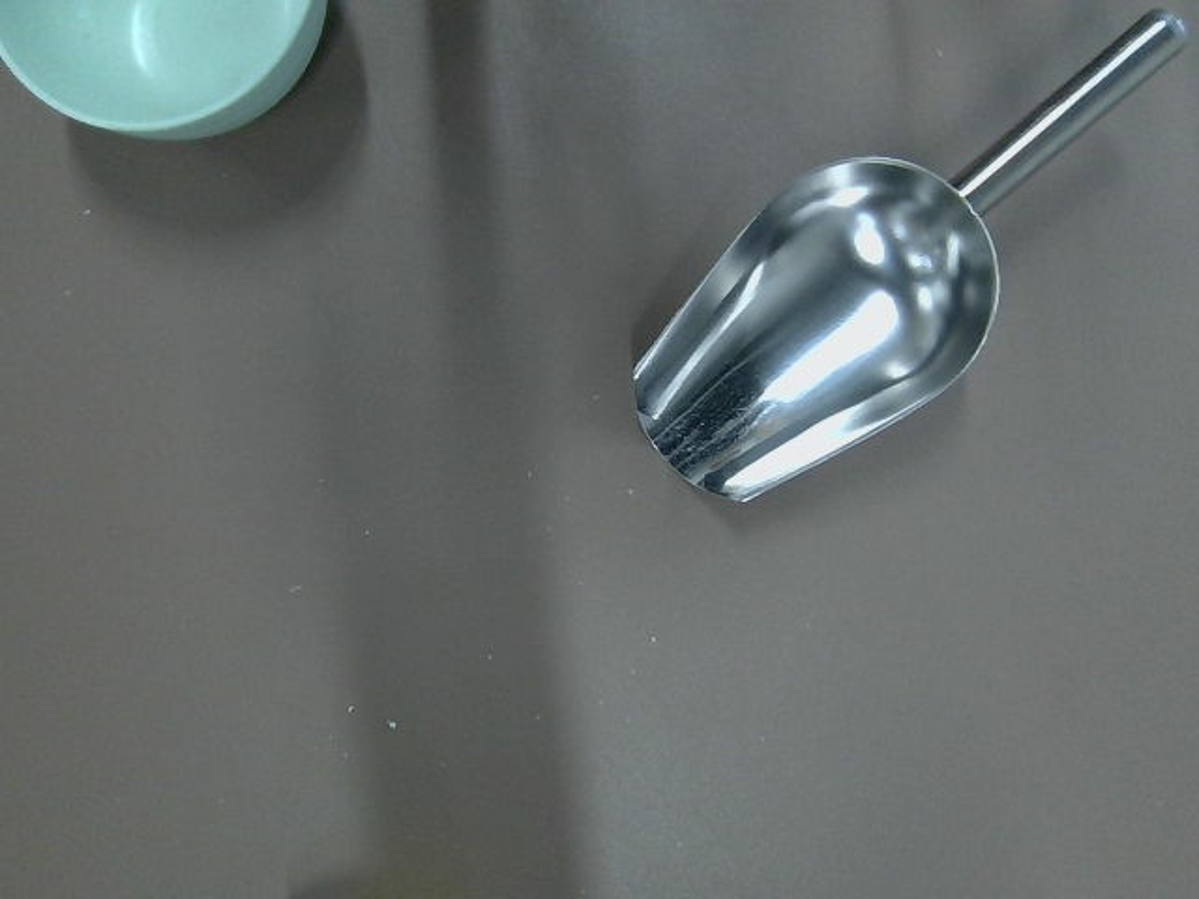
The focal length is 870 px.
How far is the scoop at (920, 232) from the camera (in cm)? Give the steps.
True span ≈ 21.8 cm
Edge pixels: (680, 473), (1097, 56)
Span in pixels = √((1097 − 680)² + (473 − 56)²) = 590 px
Distance = focal length × true span / span in pixels = 870 × 21.8 / 590 = 32.1 cm
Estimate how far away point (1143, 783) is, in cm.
35.8
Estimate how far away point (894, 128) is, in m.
0.365
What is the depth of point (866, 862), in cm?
36.3
